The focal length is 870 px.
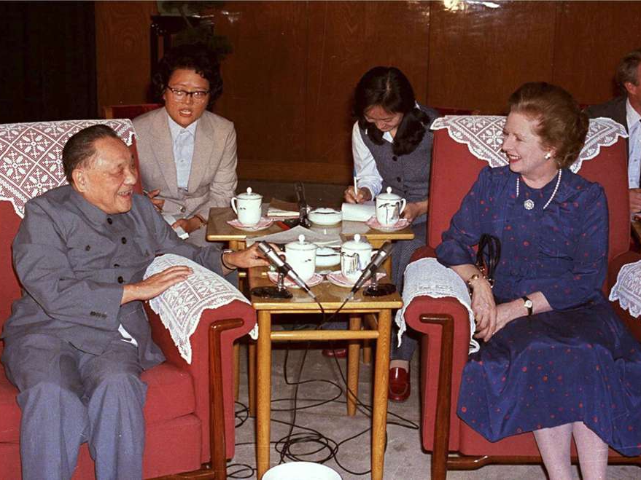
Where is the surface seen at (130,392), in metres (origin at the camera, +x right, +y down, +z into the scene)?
(-0.51, 0.41, 2.32)

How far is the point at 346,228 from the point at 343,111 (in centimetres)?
428

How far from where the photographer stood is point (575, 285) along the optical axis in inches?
107

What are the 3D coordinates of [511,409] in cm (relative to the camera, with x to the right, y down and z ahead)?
(55, 49, 250)

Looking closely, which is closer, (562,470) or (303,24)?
(562,470)

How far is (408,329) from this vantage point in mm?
3426

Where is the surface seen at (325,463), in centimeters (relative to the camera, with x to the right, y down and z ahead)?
(2, 76, 292)

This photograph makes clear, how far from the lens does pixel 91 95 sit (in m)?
7.33

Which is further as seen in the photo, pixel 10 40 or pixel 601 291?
pixel 10 40

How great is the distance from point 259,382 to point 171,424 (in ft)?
0.95

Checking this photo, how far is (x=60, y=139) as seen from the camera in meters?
2.90

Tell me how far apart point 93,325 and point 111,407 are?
0.30m

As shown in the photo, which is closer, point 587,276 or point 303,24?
point 587,276

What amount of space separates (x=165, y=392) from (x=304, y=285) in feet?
1.59

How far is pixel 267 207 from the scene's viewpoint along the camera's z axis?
11.3 ft

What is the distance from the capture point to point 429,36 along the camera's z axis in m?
7.09

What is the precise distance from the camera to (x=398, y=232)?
3.09 meters

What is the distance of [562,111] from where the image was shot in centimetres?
265

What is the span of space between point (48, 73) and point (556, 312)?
5.24 meters

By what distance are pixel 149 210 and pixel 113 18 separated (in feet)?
16.4

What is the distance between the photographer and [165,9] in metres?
6.54
